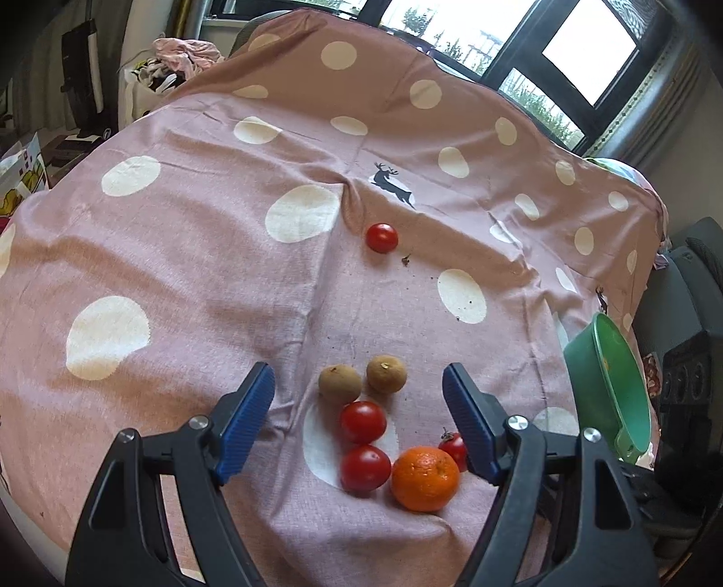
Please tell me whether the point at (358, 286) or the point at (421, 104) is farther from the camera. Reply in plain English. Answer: Probably the point at (421, 104).
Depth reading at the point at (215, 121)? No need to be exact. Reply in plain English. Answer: The camera is 0.28 meters from the point at (215, 121).
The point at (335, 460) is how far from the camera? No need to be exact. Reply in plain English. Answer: The camera is 0.14 meters from the point at (335, 460).
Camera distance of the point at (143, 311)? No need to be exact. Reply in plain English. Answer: Looks like 0.14 meters.
